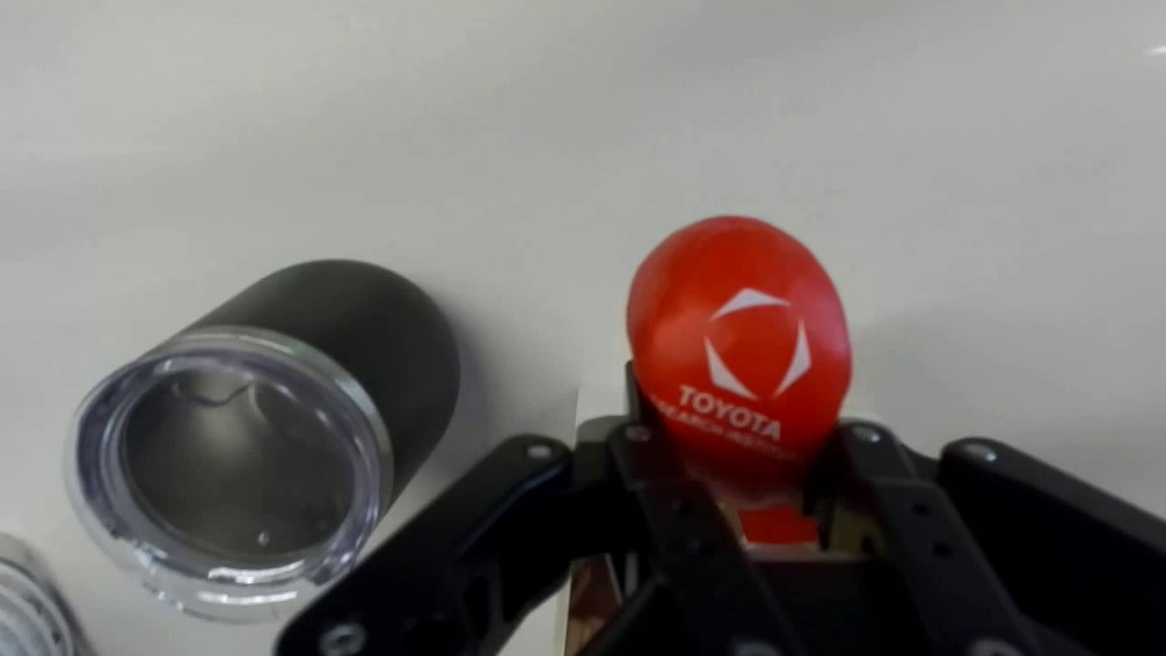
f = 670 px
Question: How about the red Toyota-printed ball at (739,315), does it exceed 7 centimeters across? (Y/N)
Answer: N

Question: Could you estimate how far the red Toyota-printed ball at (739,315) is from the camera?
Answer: roughly 128 millimeters

